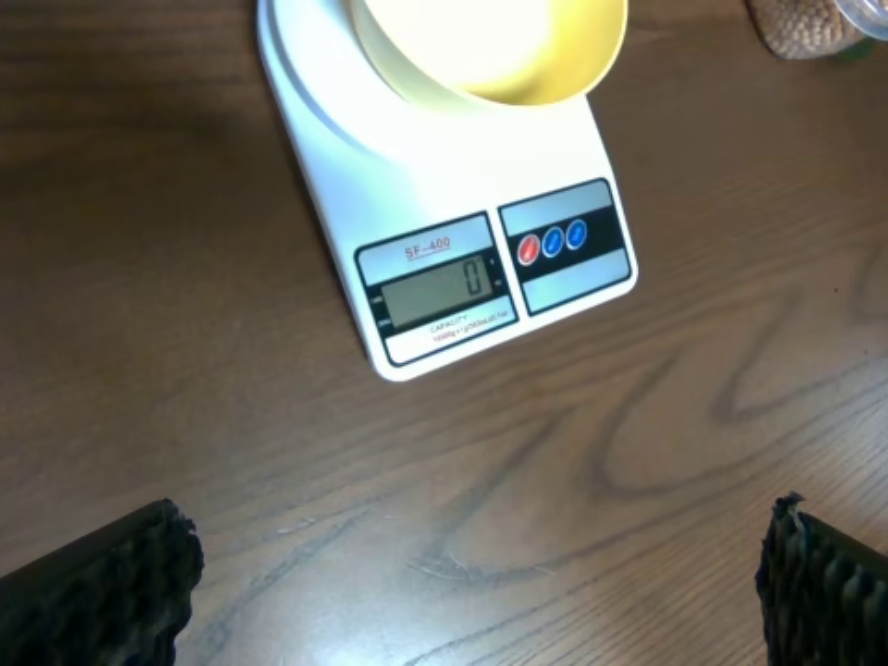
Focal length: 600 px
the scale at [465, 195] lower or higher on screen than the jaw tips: Higher
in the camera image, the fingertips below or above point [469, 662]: Above
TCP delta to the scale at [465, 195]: Left: 0.9 centimetres, up: 0.6 centimetres, forward: 21.0 centimetres
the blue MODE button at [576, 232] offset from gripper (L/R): Right: 4.7 centimetres
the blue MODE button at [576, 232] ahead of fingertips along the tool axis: 22.8 centimetres
